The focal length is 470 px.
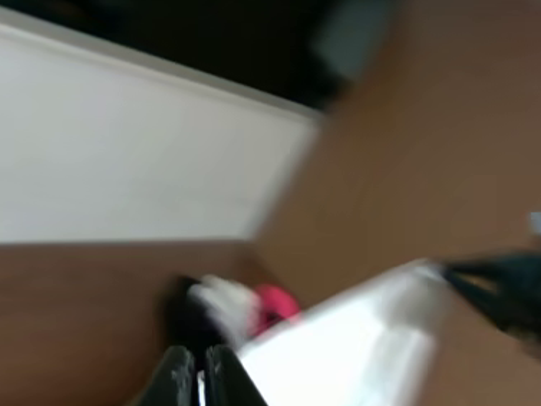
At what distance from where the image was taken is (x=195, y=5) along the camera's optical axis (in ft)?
2.766

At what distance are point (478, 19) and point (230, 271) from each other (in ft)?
2.368

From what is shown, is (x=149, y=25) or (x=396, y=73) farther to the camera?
(x=396, y=73)

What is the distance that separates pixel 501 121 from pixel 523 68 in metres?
0.098

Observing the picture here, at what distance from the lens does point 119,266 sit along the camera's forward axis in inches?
34.82

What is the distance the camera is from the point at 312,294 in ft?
3.683

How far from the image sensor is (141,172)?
884 mm

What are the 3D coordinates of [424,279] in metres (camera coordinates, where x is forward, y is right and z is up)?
(0.484, 0.148, -0.075)

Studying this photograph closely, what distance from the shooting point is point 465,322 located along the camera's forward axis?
911 mm

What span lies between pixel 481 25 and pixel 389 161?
30.3 centimetres

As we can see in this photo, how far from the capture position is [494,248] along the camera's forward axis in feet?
2.953

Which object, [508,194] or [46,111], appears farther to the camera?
[508,194]

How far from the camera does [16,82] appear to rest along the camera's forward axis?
0.619 metres

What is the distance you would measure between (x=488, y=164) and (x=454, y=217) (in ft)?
0.372

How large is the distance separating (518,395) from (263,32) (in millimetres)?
818

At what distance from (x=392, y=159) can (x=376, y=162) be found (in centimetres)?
3.6

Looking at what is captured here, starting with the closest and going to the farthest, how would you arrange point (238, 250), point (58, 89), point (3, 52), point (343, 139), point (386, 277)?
point (3, 52) < point (58, 89) < point (386, 277) < point (343, 139) < point (238, 250)

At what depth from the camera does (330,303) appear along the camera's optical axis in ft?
3.583

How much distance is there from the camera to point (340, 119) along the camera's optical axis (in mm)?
1120

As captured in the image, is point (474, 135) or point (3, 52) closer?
point (3, 52)

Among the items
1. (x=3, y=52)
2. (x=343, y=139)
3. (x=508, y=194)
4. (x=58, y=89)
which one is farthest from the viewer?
(x=343, y=139)

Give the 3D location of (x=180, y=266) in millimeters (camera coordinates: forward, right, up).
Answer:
(1001, -199, -138)

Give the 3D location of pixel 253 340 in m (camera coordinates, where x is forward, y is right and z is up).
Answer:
(0.815, -0.033, -0.240)
